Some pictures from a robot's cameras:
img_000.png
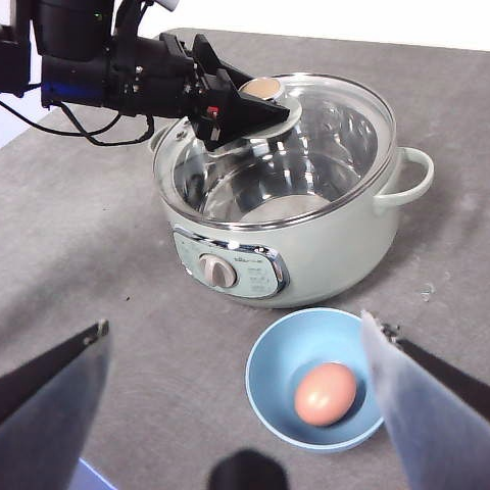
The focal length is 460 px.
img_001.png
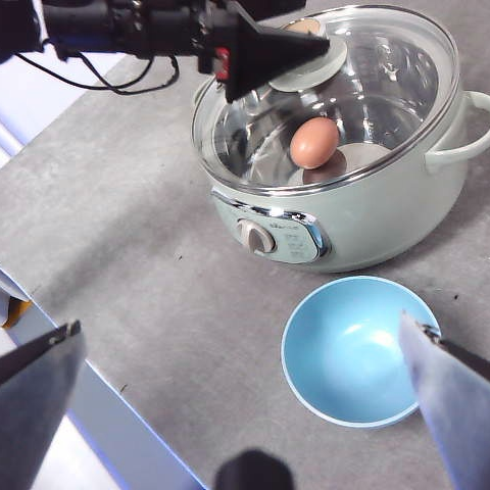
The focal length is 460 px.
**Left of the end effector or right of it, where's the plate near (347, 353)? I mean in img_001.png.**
The answer is right.

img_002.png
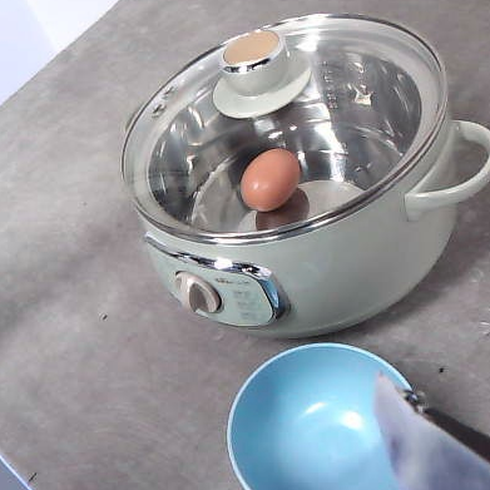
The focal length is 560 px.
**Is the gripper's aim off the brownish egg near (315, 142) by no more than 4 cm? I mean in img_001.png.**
No.

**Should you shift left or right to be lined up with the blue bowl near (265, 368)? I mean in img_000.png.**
Going by the photo, right.

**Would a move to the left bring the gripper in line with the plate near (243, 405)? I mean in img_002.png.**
No.

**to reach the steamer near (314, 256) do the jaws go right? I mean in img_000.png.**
Yes.

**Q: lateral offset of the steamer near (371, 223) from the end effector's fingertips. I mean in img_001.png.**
10.1 cm to the right, approximately.

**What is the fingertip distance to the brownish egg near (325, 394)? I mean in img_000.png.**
It's 26.6 cm.

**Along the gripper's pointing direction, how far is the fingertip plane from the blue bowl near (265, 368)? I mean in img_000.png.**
Something like 21.7 cm.

